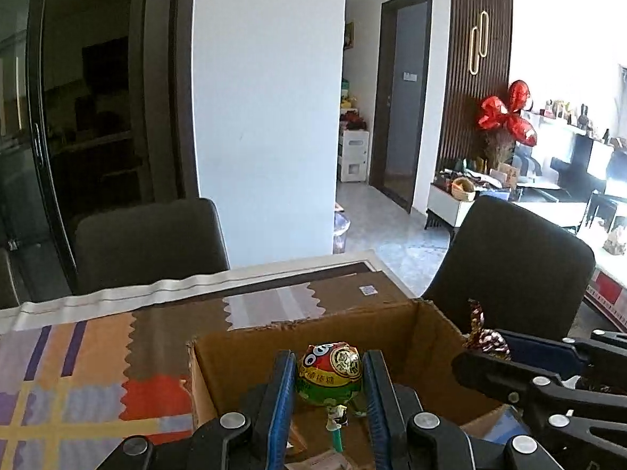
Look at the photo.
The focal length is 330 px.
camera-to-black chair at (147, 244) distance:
25.8 in.
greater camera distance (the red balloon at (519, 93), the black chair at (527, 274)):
The red balloon.
